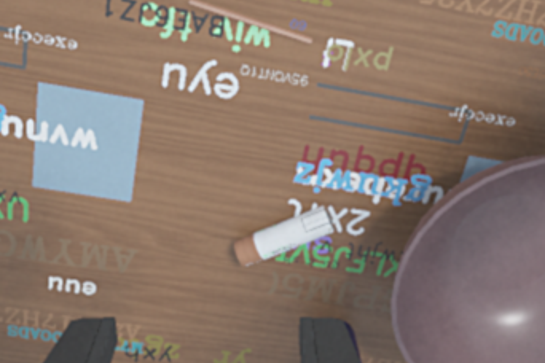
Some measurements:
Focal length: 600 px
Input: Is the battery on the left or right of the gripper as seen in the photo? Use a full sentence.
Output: In this image, the battery sits on the gripper's right.
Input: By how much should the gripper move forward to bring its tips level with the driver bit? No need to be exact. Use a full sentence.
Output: The driver bit lies ahead of the gripper tips, along the gripper axis, by 0.26 m.
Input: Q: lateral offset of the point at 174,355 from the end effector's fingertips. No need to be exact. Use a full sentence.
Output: To be in line with the point at 174,355, the fingertips should slide 0.05 m left.
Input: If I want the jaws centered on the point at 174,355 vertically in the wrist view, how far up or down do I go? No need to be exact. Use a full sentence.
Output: Measured in the wrist cam image, the point at 174,355's vertical distance from the end effector's aim line is 0.24 m down.
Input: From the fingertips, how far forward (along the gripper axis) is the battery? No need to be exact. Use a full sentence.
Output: For the fingertips to be even with the battery, the arm must advance 0.24 m.
